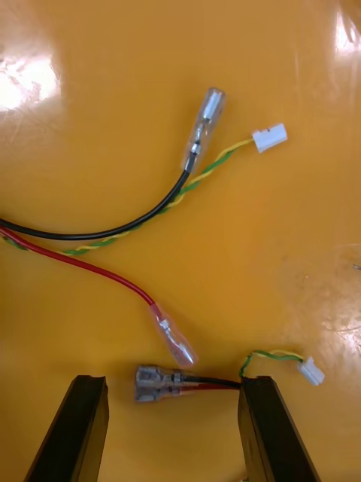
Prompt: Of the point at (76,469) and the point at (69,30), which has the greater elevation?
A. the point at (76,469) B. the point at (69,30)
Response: A

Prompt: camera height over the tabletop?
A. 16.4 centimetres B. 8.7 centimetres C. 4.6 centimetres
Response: B

